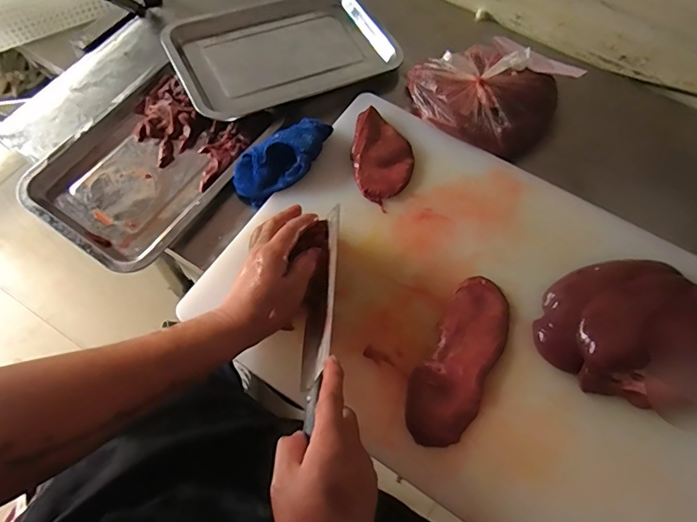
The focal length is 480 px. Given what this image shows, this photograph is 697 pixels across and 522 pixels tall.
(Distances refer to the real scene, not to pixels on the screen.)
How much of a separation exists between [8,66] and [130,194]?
62.7cm

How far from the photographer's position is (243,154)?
60.7cm

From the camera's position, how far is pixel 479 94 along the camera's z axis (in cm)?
61.9

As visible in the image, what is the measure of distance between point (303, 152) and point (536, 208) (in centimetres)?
29.9

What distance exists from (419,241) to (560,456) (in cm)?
26.8

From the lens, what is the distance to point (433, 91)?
2.071 ft

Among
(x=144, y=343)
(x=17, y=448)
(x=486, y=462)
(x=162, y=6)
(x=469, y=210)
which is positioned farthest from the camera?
(x=162, y=6)

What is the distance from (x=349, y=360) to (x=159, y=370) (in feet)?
0.622

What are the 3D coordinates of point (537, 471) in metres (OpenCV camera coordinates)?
(0.182, 0.203, 0.463)

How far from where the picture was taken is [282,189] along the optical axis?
59.7cm

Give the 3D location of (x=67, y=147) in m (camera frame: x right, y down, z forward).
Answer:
(-0.363, -0.147, 0.620)

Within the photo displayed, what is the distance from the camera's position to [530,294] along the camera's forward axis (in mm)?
548

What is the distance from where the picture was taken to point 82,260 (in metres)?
1.410

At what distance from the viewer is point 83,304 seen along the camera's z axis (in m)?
1.411

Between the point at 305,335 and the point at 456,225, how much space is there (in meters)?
0.228

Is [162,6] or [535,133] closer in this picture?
[535,133]

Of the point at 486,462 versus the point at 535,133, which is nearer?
the point at 486,462

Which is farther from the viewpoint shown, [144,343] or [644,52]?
[644,52]

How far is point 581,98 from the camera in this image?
0.746 m

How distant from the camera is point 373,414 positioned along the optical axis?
0.483 metres

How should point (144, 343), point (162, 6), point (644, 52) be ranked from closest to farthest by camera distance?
point (144, 343), point (644, 52), point (162, 6)

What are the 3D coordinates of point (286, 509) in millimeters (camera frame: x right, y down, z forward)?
(-47, 186, 360)

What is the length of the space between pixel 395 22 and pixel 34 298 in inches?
49.69
